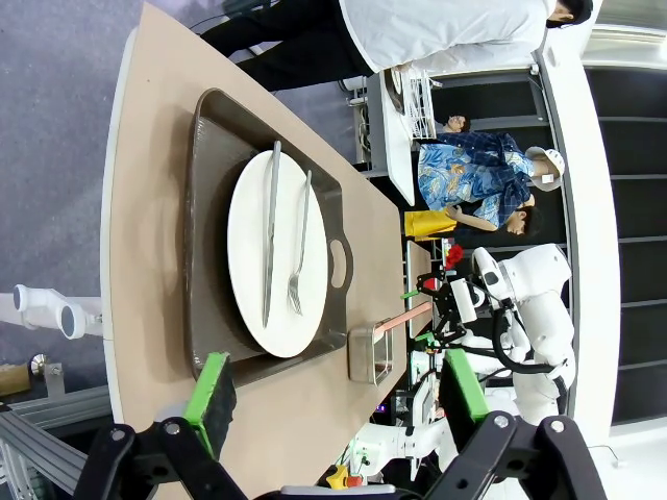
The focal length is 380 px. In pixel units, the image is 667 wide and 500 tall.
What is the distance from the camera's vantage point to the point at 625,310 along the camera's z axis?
11.609ft

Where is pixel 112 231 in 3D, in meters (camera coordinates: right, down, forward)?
(-0.165, -0.018, 0.252)

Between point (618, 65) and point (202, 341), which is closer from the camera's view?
point (202, 341)

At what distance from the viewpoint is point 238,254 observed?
37.6cm

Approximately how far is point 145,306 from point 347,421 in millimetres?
543

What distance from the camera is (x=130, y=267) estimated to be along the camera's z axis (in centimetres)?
26.8

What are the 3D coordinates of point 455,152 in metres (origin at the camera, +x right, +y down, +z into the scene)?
(0.694, -0.576, 1.994)

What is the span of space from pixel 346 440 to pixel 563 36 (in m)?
5.15

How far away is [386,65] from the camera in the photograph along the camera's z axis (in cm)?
119.6

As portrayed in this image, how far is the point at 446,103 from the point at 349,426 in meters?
4.92

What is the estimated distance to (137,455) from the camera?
8.7cm

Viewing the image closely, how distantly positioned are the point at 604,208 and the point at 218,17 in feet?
14.52

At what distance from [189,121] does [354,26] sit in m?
0.97

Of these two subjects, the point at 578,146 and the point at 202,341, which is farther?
the point at 578,146

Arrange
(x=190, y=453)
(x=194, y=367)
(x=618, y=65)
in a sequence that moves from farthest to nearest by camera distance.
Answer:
(x=618, y=65), (x=194, y=367), (x=190, y=453)

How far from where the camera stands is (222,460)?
0.34 metres

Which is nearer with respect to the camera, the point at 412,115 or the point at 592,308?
the point at 412,115

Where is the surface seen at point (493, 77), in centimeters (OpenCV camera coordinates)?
(220.9, -243.3, 447.1)

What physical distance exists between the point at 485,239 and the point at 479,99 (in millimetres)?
1902

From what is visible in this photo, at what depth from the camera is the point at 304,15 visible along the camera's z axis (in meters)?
1.13

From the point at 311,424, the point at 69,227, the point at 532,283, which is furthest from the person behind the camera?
the point at 69,227

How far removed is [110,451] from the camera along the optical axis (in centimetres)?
8.2

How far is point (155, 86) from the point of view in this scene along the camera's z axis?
29.3cm
